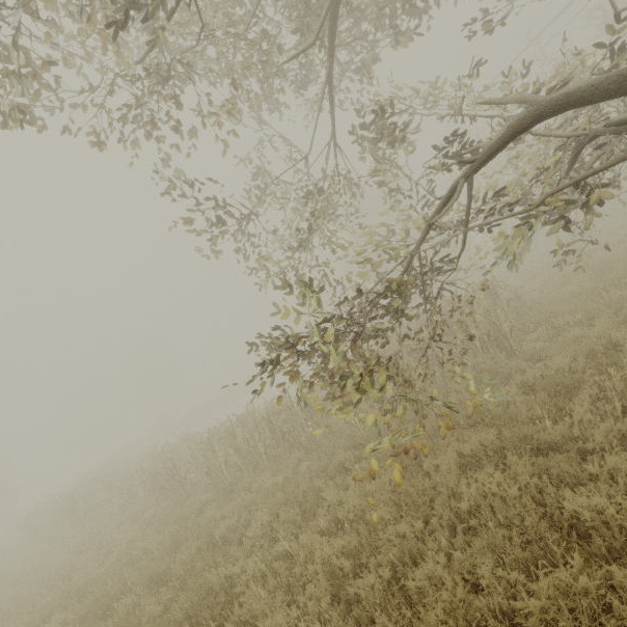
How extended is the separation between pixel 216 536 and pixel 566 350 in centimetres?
826

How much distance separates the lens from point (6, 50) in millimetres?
4315

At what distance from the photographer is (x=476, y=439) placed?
5077 mm

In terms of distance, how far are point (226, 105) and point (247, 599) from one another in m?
7.95

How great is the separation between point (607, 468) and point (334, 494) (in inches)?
169

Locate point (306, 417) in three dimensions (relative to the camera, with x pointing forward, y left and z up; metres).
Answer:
(9.38, 0.20, -2.98)

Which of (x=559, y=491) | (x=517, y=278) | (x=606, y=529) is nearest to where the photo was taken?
(x=606, y=529)

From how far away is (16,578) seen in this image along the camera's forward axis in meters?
11.8

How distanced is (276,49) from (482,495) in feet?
25.8

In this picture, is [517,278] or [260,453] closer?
[260,453]

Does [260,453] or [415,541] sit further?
[260,453]

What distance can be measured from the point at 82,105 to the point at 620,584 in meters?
8.17

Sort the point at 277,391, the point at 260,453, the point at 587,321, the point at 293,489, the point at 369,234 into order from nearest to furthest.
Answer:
the point at 369,234, the point at 293,489, the point at 587,321, the point at 260,453, the point at 277,391

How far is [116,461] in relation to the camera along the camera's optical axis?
87.4 ft

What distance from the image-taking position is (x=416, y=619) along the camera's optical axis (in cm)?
329

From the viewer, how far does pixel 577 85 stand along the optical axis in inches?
127

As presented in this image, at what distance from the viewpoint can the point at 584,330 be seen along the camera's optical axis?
7.08 meters

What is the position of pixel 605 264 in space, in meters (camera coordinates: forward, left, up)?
(10.48, -9.12, 1.52)

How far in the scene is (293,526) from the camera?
19.1ft

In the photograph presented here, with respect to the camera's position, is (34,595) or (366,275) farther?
(34,595)

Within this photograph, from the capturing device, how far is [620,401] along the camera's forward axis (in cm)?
473

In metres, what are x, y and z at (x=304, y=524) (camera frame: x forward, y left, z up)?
(5.79, 0.16, -3.74)

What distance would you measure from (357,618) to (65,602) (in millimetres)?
8780
